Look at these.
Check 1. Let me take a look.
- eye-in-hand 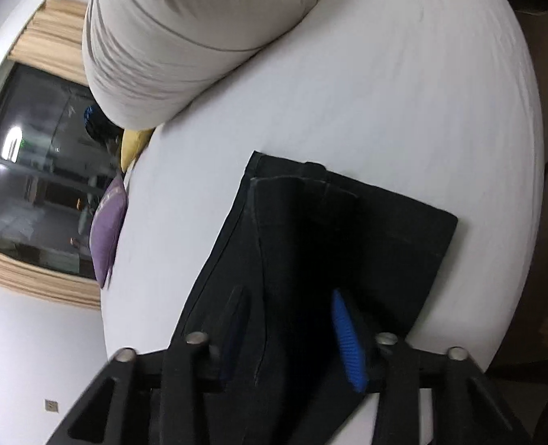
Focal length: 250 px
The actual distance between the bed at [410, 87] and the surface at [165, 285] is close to 39.1 cm.
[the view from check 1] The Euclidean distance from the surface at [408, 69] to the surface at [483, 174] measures 9.9 cm.
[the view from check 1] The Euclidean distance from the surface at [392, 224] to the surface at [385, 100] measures 9.1 cm.
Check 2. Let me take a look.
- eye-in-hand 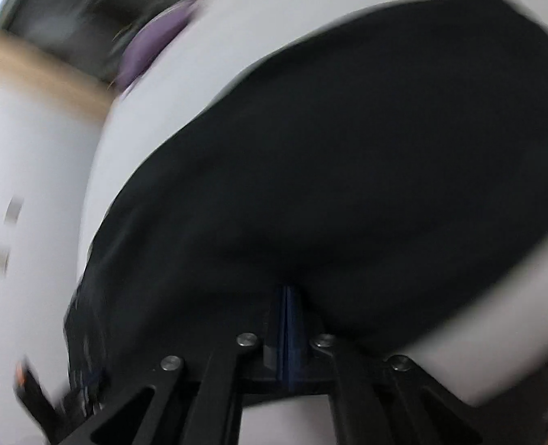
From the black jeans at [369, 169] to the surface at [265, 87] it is 11.6 cm.
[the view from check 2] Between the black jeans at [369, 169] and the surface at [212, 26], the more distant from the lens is the surface at [212, 26].
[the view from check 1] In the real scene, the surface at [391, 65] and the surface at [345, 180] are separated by 10.5 cm, point to point.
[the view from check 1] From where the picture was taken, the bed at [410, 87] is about 13.4 cm away.
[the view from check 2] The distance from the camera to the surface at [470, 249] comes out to 7.6 cm.
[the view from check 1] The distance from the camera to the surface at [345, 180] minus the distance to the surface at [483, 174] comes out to 6.0 cm.
